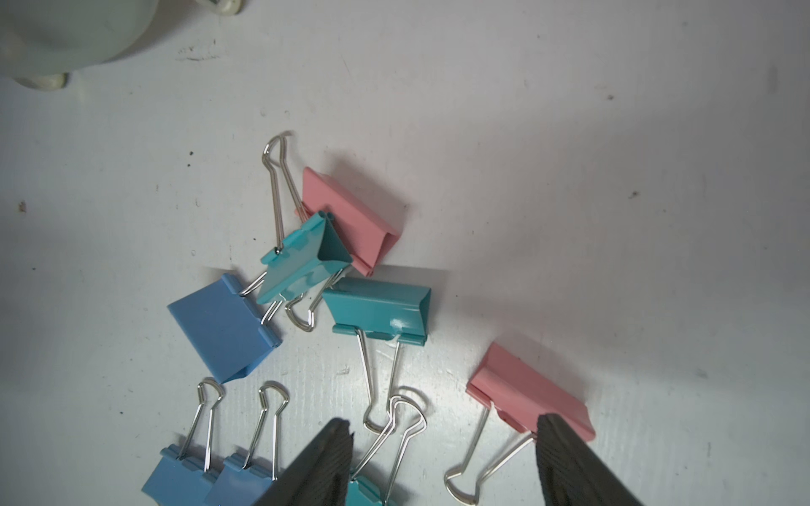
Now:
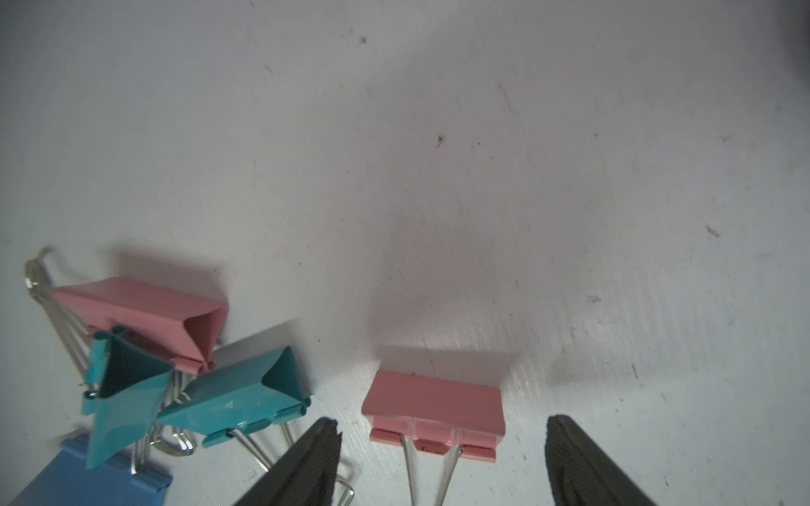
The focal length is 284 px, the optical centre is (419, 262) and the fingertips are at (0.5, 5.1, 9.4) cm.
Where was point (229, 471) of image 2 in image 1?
[328, 359]
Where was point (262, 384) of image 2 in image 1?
[417, 307]
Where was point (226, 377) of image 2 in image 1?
[378, 288]
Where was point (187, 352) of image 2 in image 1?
[365, 256]
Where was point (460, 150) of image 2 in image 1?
[645, 209]
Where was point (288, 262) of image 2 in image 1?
[465, 227]
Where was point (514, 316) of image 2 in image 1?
[627, 355]
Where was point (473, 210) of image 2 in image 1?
[634, 259]
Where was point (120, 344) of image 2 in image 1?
[329, 226]
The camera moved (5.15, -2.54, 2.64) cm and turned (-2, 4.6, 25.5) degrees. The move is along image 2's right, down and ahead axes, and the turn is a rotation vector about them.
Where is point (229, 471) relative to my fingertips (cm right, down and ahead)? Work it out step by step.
Match in image 1: (328, 359)
Lens distortion: small
With the camera's turn undone = (328, 359) rotated by (2, -4.6, -25.5) degrees = (354, 385)
Disparity in x = 354 - 229 = 125 px
Pixels from centre = 354 - 419 = -65 px
Depth = (focal length · move right - pixels from centre · move ahead) / disparity = (284 · 5.15 - (-65) · 2.64) / 125 = (1462.6 - (-171.6)) / 125 = 1634.2 / 125 = 13.1 cm
Right of the camera ≈ -8.9 cm
Down from the camera ≈ 9.1 cm
Offset = (right, down, depth) - fingertips = (-8.9, 9.1, 13.1) - (0.5, 5.1, 9.4) = (-9.4, 4.0, 3.7) cm
Between the fingers? no
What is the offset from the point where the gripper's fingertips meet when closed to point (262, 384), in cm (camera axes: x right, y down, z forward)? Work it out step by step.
Match in image 1: (417, 307)
Lens distortion: small
With the camera's turn undone = (417, 307) rotated by (2, -4.6, -25.5) degrees = (412, 299)
Disparity in x = 412 - 262 = 150 px
Pixels from centre = 412 - 419 = -7 px
Depth = (focal length · move right - pixels from centre · move ahead) / disparity = (284 · 5.15 - (-7) · 2.64) / 150 = (1462.6 - (-18.48)) / 150 = 1481.08 / 150 = 9.9 cm
Right of the camera ≈ -5.5 cm
Down from the camera ≈ 4.0 cm
Offset = (right, down, depth) - fingertips = (-5.5, 4.0, 9.9) - (0.5, 5.1, 9.4) = (-6.0, -1.1, 0.5) cm
Between the fingers? no
